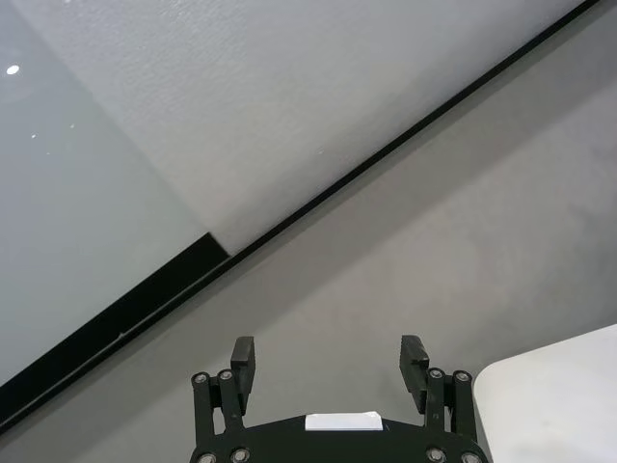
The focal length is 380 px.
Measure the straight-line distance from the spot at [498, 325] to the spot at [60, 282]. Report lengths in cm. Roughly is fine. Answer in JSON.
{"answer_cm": 68}
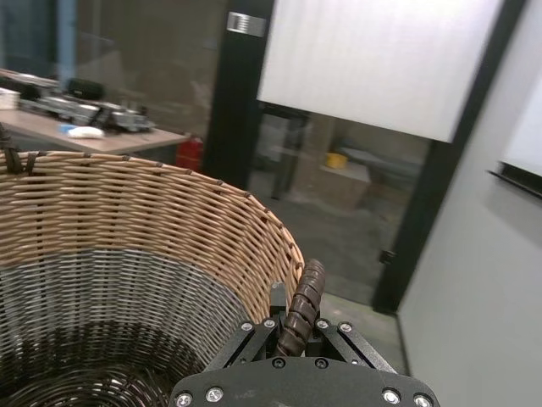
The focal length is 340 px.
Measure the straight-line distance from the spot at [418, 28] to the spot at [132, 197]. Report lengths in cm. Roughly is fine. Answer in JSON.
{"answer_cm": 158}
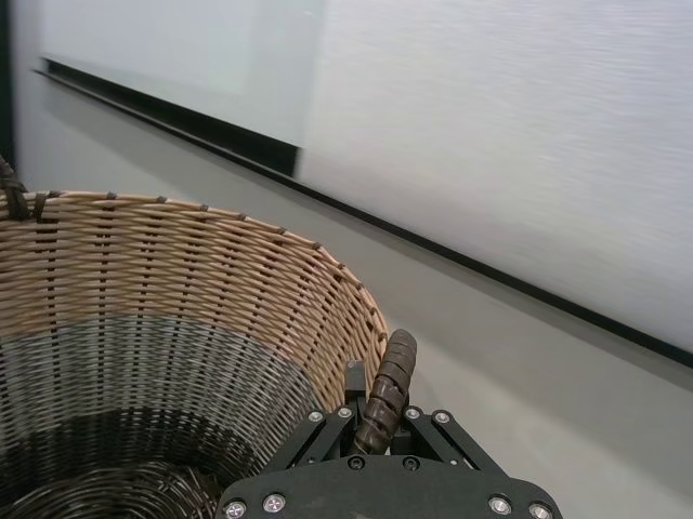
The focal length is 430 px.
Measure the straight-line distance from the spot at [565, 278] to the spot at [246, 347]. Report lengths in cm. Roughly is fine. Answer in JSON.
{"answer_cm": 33}
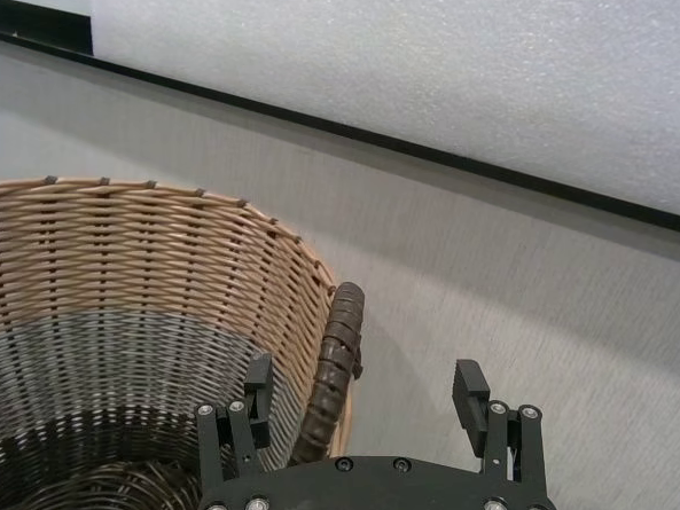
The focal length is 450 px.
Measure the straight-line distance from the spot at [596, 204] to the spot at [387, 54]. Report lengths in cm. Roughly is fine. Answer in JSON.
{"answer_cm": 21}
